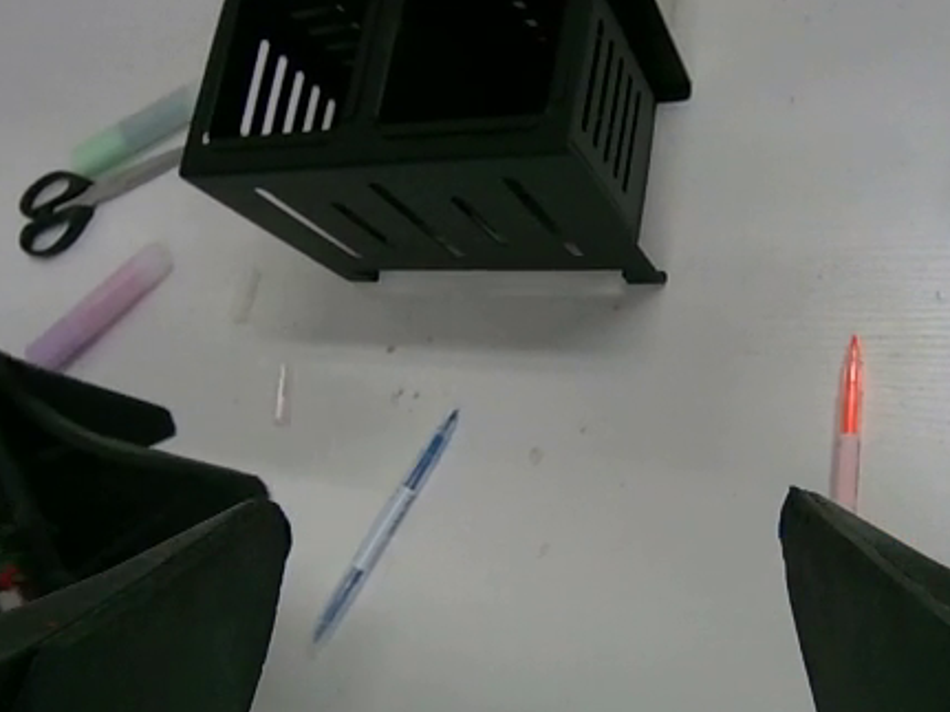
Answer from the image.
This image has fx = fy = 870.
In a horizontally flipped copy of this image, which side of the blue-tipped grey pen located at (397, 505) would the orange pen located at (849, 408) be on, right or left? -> Left.
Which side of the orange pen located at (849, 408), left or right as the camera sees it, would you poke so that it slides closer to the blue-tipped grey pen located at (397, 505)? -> Right.
